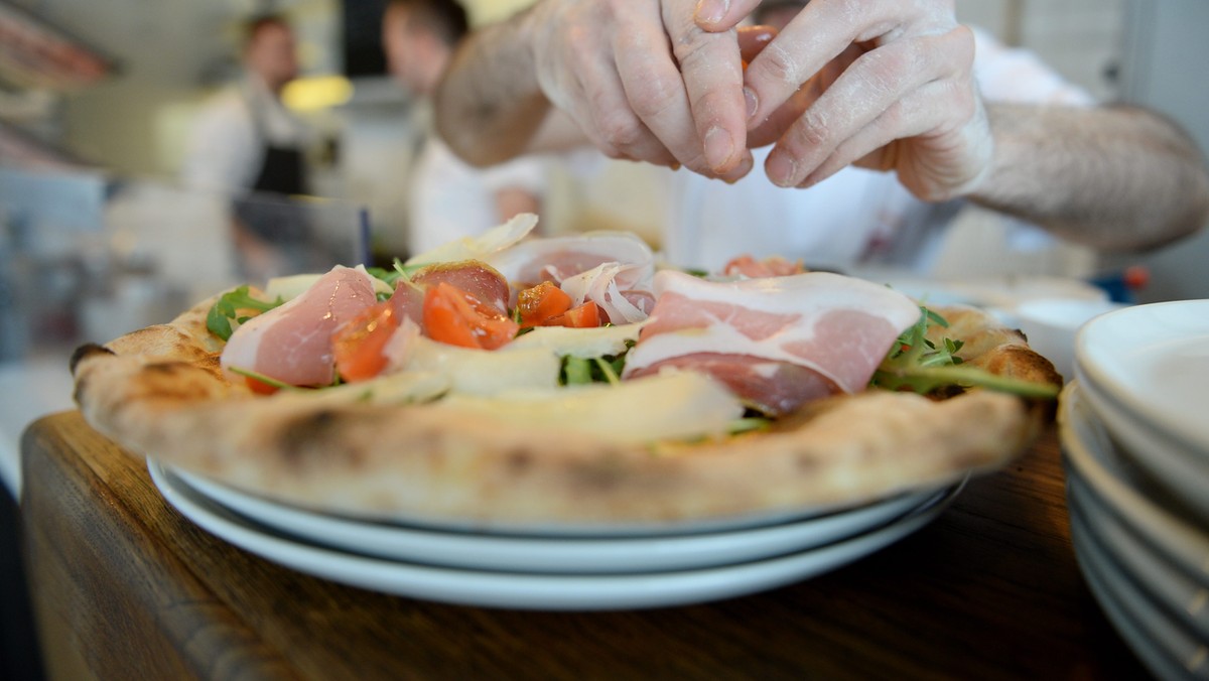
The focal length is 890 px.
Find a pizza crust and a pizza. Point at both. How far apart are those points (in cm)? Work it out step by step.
Pizza crust: pixel (551, 459), depth ≈ 25.1 cm
Pizza: pixel (572, 390), depth ≈ 31.0 cm
Difference in the image plane ≈ 1.7 cm
Depth difference = 31.0 − 25.1 = 5.9 cm
Straight-line distance = √(difference in the image plane² + depth difference²) = √(1.7² + 5.9²) = 6.1 cm
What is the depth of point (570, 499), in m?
0.243
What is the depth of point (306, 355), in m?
0.369
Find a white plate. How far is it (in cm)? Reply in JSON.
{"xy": [536, 582], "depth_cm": 25.1}
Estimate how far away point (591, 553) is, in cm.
25.0
